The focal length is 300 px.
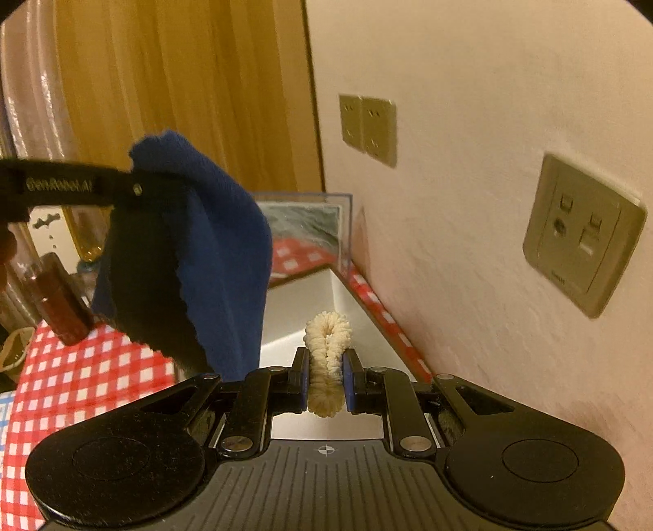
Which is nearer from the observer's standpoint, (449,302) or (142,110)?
(449,302)

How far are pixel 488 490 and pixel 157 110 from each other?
2.115ft

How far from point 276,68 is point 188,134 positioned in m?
0.21

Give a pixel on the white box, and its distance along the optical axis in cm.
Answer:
(298,310), 46.0 cm

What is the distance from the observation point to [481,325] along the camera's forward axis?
0.29m

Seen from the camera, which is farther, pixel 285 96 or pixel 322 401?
pixel 285 96

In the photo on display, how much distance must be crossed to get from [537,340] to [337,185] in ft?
1.61

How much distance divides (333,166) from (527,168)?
0.46 meters

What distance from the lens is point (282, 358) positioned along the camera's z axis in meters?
0.44

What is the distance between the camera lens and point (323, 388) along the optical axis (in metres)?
0.12

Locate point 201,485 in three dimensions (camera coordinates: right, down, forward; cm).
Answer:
(-2.2, 3.7, 4.3)

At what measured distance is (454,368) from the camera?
14.59 inches

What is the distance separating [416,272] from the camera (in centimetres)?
40.8

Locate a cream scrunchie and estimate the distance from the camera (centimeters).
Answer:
(327, 339), 13.6 centimeters

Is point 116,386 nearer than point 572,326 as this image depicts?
No

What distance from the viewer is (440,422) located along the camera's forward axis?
0.244ft

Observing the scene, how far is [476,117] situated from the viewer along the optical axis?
207mm

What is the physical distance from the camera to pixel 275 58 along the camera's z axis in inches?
18.29

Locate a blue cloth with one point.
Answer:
(195, 249)

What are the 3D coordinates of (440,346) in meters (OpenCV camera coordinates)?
(0.159, 0.088, 0.394)
